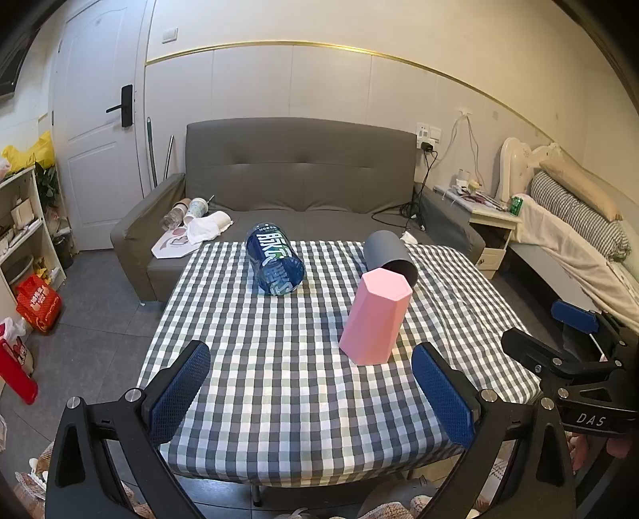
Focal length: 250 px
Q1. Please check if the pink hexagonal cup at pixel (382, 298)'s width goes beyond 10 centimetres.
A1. No

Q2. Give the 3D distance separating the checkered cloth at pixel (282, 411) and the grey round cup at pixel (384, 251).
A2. 25.6 centimetres

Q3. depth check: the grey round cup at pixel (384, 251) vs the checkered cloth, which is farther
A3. The grey round cup

